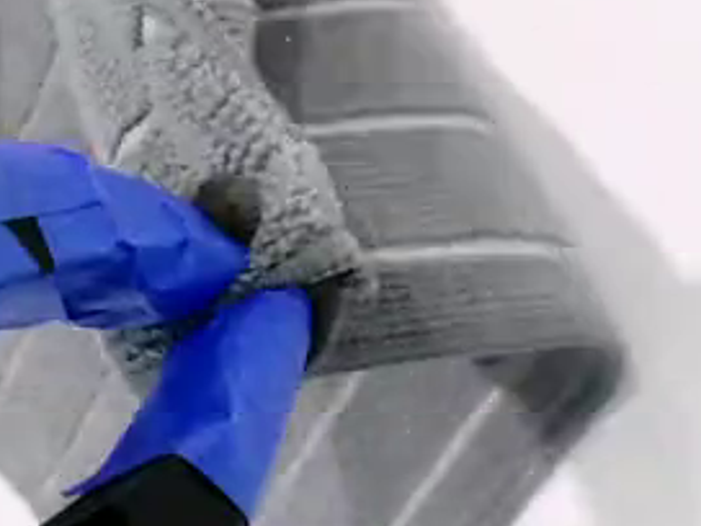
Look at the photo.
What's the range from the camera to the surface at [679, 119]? I'd estimate 19.3 centimetres.
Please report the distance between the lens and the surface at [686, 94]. Roughly 19.2 centimetres from the viewpoint.
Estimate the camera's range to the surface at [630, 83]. It's about 19.6 centimetres away.
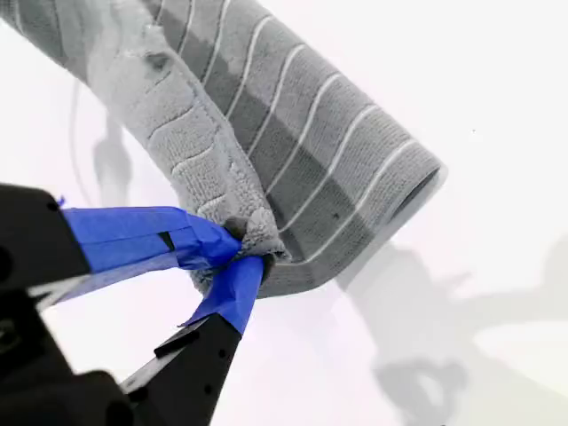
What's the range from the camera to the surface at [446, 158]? I'd estimate 18.5 centimetres.
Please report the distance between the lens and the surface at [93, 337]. Roughly 33.3 centimetres from the viewpoint.
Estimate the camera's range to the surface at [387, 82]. It's about 19.0 centimetres away.
